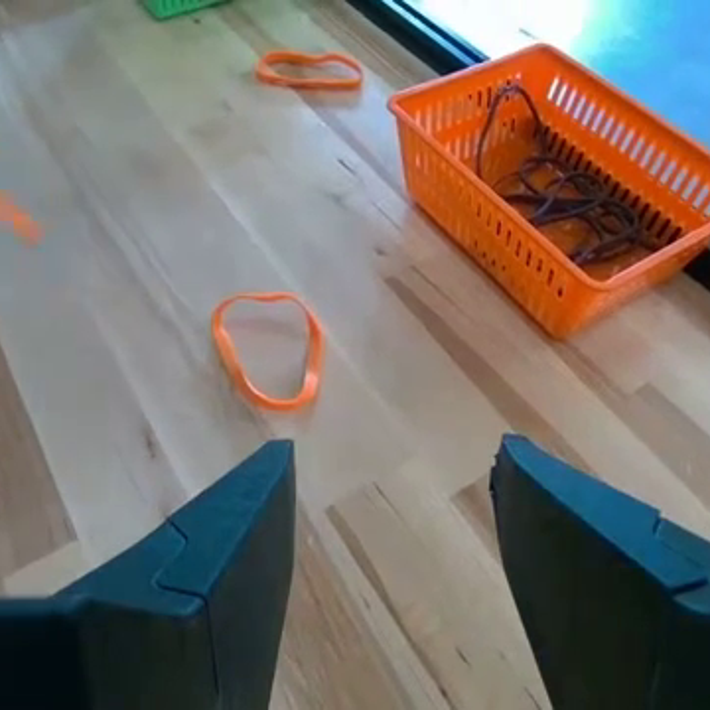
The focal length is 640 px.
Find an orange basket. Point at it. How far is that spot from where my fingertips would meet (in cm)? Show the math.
Where the fingertips would meet: pixel (404, 463), depth ≈ 10.9 cm
Orange basket: pixel (687, 194), depth ≈ 31.7 cm
Ahead = object depth - fingertip depth = 31.7 - 10.9 = 20.8 cm
Right of the fingertips ≈ 16.2 cm
Down from the fingertips ≈ -9.8 cm
Distance = sqrt(ahead^2 + right^2 + down^2) = sqrt(20.8^2 + 16.2^2 + (-9.8)^2) = 28.1 cm
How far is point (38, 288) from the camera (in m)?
0.32
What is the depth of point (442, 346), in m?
0.31
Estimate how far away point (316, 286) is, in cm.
32.6
